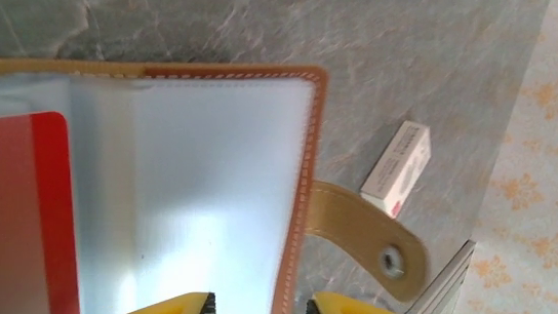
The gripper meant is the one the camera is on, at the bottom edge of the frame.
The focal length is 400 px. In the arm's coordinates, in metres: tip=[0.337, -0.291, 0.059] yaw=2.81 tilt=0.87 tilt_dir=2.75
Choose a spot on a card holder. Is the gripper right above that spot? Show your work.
Card holder: pixel (209, 212)
Going straight down, the gripper lands at: (186, 260)
Gap right in the picture ≈ 0.009 m
Gap up in the picture ≈ 0.011 m
Picture right, in the arm's axes = (cos(yaw), sin(yaw)) = (cos(2.81), sin(2.81)) = (-0.946, 0.326)
Picture up, in the arm's axes = (-sin(yaw), cos(yaw)) = (-0.326, -0.946)
Move = gap right × picture right + gap up × picture up = 0.009 × (-0.946, 0.326) + 0.011 × (-0.326, -0.946) = (-0.012, -0.007) m
Target = tip + move = (0.337, -0.291) + (-0.012, -0.007) = (0.325, -0.298) m
Length of the move = √((-0.012)² + (-0.007)²) = 0.014 m
Lined up (within 0.02 m)? 0.014 < 0.02, so yes
